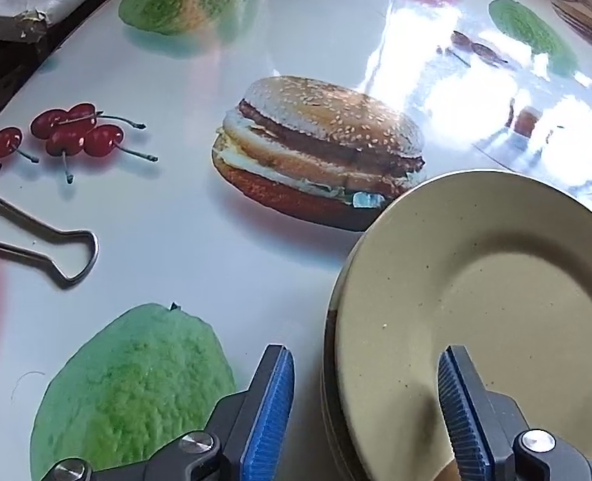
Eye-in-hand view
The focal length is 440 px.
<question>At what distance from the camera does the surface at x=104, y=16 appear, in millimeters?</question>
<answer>216</answer>
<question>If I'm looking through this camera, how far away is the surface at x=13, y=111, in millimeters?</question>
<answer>176</answer>
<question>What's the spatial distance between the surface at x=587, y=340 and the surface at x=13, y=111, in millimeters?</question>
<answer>269</answer>
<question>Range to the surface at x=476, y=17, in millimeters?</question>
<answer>285</answer>
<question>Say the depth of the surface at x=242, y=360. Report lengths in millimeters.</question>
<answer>142</answer>
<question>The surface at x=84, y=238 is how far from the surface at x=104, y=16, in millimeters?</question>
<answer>146</answer>
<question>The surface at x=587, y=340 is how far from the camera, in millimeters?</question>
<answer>132</answer>
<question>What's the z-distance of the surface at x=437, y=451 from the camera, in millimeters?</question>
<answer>106</answer>
